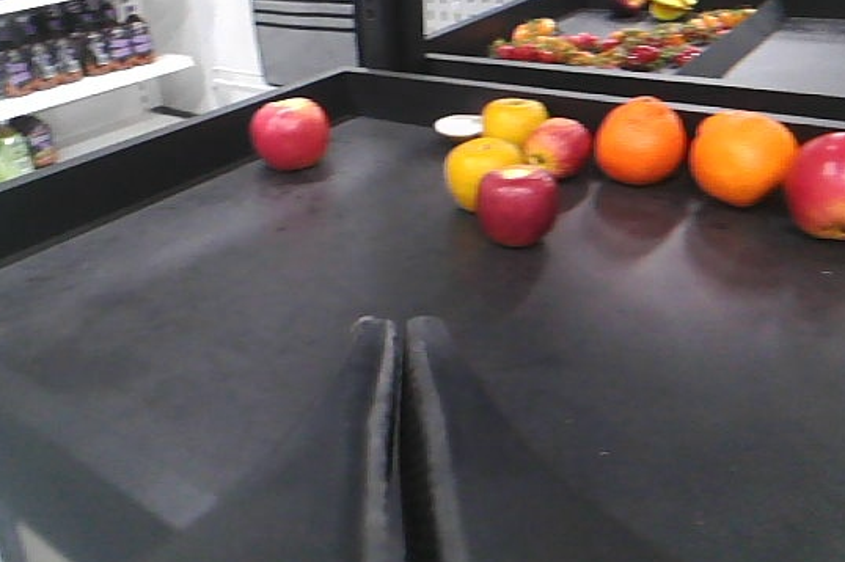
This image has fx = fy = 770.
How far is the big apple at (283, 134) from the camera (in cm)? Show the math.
Physical size ≈ 9.6 cm
Endpoints: (250, 134), (329, 134)
Size in pixels = 329 − 250 = 79 px
Depth = focal length × physical size ÷ size in pixels = 770 × 9.6 ÷ 79 = 93.6 cm
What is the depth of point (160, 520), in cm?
37.9
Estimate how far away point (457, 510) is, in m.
0.07
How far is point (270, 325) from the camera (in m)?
0.65
